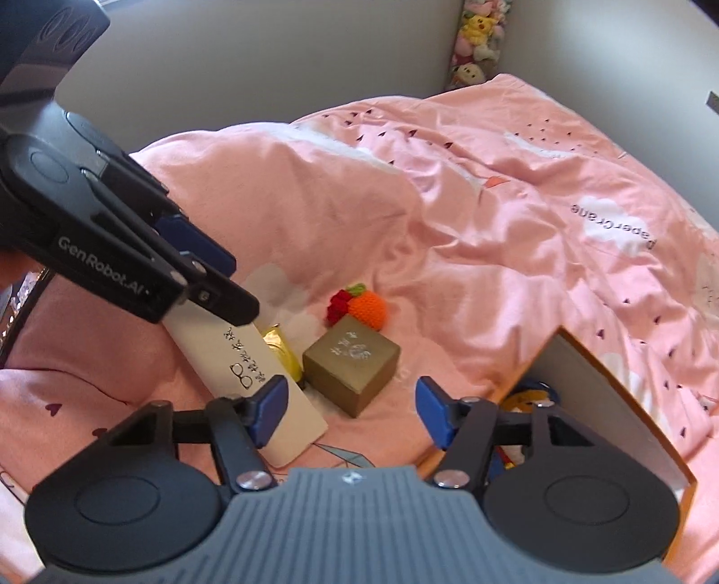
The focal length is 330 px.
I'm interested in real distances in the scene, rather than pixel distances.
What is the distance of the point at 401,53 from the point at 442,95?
3.026ft

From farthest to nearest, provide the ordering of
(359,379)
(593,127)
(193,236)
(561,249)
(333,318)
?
(593,127)
(561,249)
(333,318)
(359,379)
(193,236)

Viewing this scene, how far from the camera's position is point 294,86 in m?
1.184

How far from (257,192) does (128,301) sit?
208 millimetres

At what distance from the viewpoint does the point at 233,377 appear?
0.753ft

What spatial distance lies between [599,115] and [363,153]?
5.186 feet

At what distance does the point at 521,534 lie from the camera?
0.040 m

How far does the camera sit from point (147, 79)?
82.4 centimetres

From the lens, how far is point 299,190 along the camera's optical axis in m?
0.299

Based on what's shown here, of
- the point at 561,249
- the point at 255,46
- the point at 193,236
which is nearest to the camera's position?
the point at 193,236

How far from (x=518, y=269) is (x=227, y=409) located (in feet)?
1.232

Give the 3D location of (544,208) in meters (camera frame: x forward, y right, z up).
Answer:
(0.448, 0.291, 0.142)

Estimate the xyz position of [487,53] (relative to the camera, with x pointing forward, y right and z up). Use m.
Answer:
(1.345, 0.709, 1.330)

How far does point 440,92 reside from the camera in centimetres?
162.3

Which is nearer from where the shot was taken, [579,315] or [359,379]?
[359,379]

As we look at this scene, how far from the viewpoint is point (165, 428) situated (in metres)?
0.068

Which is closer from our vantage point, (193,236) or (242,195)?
(193,236)

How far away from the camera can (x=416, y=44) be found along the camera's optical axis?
51.82 inches

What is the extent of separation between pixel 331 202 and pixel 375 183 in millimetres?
62

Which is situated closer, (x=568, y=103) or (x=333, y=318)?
(x=333, y=318)

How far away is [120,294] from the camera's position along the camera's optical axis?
0.085m

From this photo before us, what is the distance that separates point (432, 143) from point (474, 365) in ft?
1.214

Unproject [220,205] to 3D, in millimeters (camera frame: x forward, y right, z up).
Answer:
(253, -111, 78)
